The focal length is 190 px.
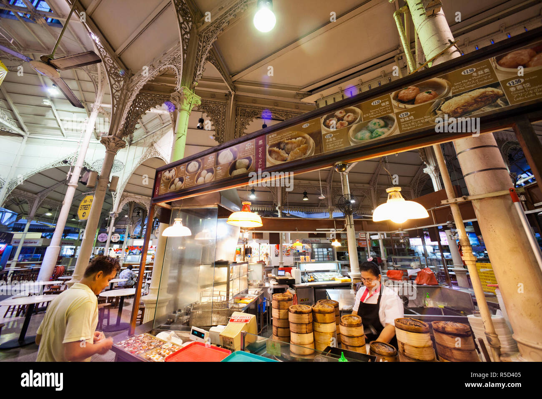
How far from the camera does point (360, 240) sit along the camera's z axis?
15086 millimetres

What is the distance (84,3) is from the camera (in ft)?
17.1

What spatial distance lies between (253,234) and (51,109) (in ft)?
48.2

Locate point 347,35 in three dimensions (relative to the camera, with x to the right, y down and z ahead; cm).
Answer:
(205, -442, 518)

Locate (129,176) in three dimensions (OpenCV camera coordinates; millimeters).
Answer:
(-9650, -1549, 13086)

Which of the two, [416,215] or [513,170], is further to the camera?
[513,170]

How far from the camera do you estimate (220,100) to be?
22.0 feet

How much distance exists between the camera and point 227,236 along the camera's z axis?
16.3 feet

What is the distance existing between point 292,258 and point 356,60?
31.3ft

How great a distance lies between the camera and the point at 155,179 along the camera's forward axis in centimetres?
345

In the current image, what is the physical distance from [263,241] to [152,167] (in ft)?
34.7

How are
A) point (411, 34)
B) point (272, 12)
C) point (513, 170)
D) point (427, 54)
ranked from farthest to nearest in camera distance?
1. point (513, 170)
2. point (411, 34)
3. point (272, 12)
4. point (427, 54)

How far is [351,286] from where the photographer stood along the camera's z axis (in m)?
8.13

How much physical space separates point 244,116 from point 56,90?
11.2m

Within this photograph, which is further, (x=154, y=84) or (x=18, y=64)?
(x=18, y=64)

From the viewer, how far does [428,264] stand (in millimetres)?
12094

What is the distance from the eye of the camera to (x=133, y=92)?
6.66 m

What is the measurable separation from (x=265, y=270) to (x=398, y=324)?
400 inches

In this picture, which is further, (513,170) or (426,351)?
(513,170)

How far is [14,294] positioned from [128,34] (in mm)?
10152

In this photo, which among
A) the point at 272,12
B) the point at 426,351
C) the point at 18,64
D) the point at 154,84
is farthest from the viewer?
the point at 18,64

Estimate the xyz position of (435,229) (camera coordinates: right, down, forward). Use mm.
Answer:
(6789, 1244, 7902)

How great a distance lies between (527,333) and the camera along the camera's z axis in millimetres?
1371
